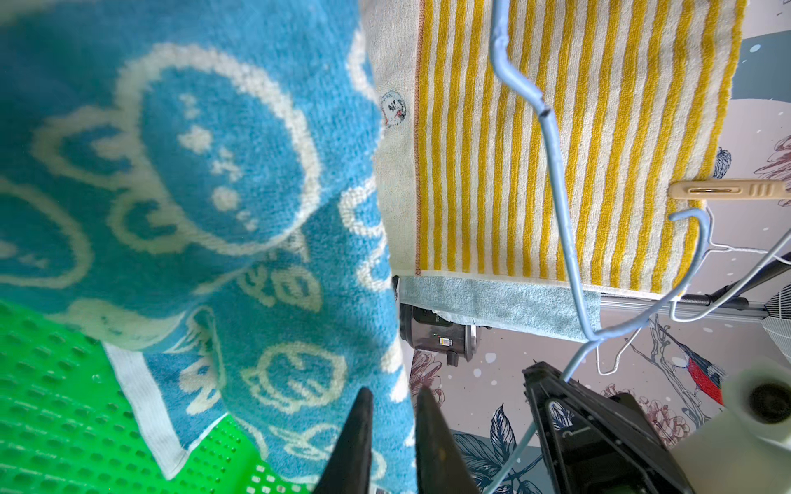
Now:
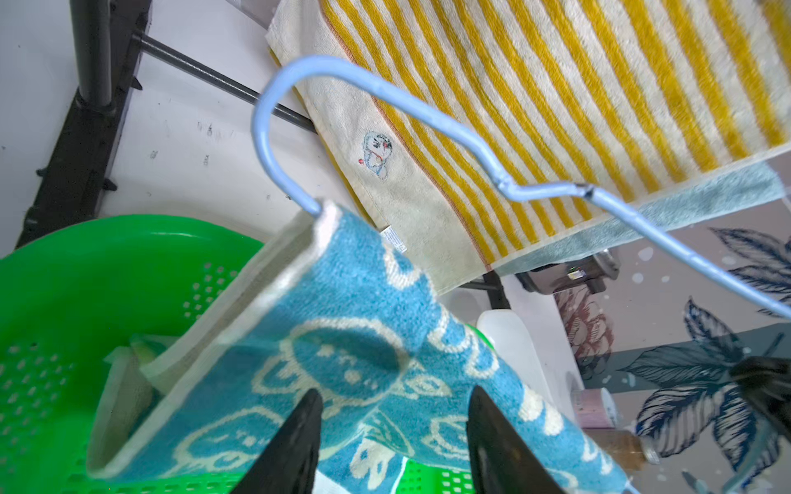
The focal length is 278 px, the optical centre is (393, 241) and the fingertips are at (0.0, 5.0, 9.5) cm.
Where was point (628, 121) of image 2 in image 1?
[572, 219]
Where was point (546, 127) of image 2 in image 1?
[524, 187]
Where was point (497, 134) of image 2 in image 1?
[490, 169]
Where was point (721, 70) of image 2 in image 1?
[634, 221]
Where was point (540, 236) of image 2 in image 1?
[472, 269]
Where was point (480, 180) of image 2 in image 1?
[452, 198]
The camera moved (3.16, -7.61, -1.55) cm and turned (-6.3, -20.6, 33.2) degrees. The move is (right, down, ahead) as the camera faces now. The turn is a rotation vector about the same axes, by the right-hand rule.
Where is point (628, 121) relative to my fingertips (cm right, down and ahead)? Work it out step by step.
Same point in image 1: (572, 219)
Lens distortion: small
Without the rotation = (572, 219) rotated by (6.3, 20.6, -33.2) degrees = (694, 3)
Parallax in y = 3 - 121 = -118 px
Pixels from centre = 3 - 241 = -238 px
Depth = (focal length × move down - pixels from centre × move ahead) / parallax = (278 × (-7.61) - (-238) × (-1.55)) / (-118) = (-2115.58 - 368.9) / (-118) = -2484.48 / (-118) = 21.1 cm
Right of the camera ≈ 17.8 cm
Down from the camera ≈ -8.5 cm
From the fingertips = (right, down, depth) - fingertips = (17.8, -8.5, 21.1) - (0.0, 5.0, 9.5) = (17.8, -13.5, 11.6) cm
Between the fingers? no
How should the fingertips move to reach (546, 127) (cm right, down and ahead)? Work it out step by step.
Same point in image 1: (524, 187)
Lens distortion: small
Without the rotation = (524, 187) rotated by (6.3, 20.6, -33.2) degrees = (597, 20)
Parallax in y = 20 - 127 = -107 px
Pixels from centre = 20 - 241 = -221 px
Depth = (focal length × move down - pixels from centre × move ahead) / parallax = (278 × (-7.61) - (-221) × (-1.55)) / (-107) = (-2115.58 - 342.55) / (-107) = -2458.13 / (-107) = 23.0 cm
Right of the camera ≈ 12.6 cm
Down from the camera ≈ -8.8 cm
From the fingertips = (right, down, depth) - fingertips = (12.6, -8.8, 23.0) - (0.0, 5.0, 9.5) = (12.6, -13.8, 13.5) cm
Between the fingers? no
